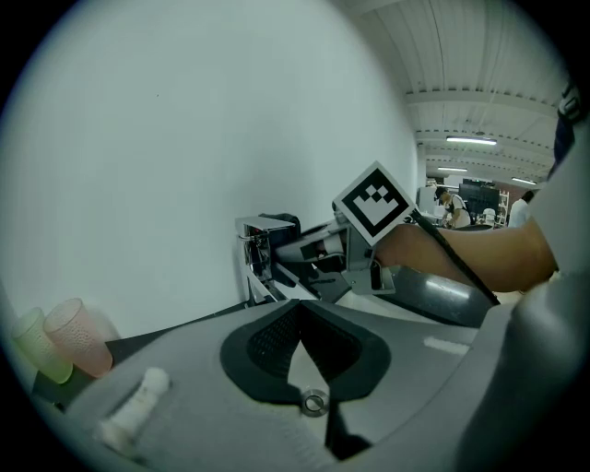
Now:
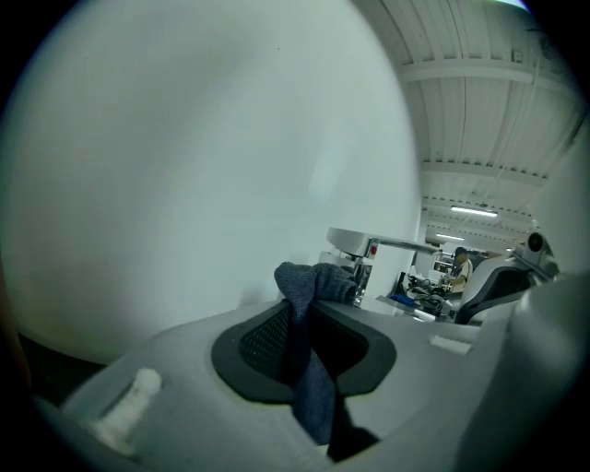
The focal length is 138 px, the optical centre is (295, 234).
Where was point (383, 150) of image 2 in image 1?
[323, 105]
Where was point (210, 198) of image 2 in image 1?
[166, 228]
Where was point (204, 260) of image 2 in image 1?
[178, 259]
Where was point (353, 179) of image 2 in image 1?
[277, 156]
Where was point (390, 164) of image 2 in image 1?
[339, 115]
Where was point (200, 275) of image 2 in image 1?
[179, 266]
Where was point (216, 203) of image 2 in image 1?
[170, 229]
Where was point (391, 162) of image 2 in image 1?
[340, 112]
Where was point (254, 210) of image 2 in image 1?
[192, 223]
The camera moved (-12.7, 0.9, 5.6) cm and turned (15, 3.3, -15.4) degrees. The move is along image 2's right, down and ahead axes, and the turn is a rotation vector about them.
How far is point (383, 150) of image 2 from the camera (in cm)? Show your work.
Same point in image 1: (323, 105)
Lens distortion: too large to triangulate
Depth by eye ≈ 34.7 cm
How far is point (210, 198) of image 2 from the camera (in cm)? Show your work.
Same point in image 1: (166, 228)
Lens distortion: too large to triangulate
Depth by eye ≈ 9.6 cm
